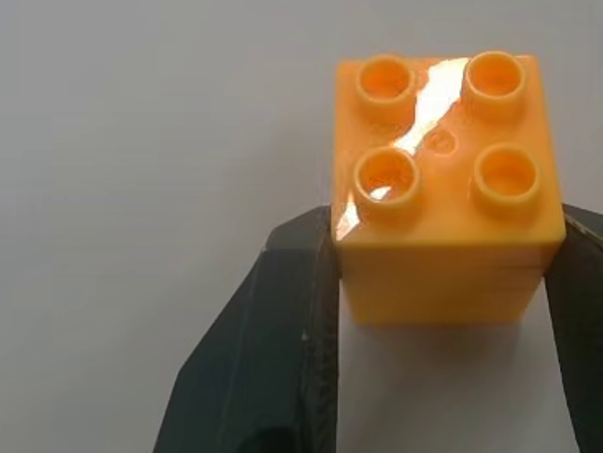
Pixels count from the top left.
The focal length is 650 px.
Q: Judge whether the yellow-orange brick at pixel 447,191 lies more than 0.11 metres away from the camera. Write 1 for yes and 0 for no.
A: 0
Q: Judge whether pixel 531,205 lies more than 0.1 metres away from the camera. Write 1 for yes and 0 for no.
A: 0
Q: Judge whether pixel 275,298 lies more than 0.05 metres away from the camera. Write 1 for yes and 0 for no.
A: 1
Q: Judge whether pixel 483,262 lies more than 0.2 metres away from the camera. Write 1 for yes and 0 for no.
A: 0
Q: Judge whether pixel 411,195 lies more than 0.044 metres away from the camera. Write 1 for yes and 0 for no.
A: 1
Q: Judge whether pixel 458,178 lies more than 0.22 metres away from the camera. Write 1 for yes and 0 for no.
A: 0
